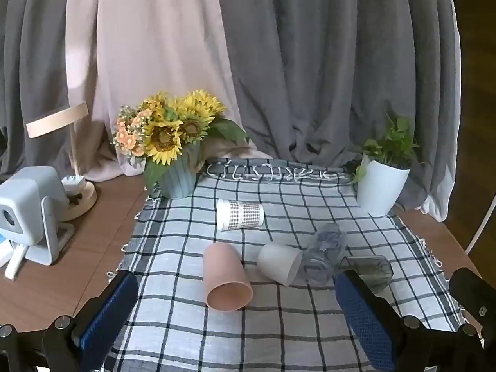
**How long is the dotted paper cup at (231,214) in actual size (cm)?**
approximately 10.1 cm

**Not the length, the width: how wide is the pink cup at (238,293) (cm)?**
approximately 6.5 cm

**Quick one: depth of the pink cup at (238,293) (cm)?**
approximately 37.1 cm

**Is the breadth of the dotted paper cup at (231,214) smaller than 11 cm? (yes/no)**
yes

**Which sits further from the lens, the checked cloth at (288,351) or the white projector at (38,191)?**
the white projector

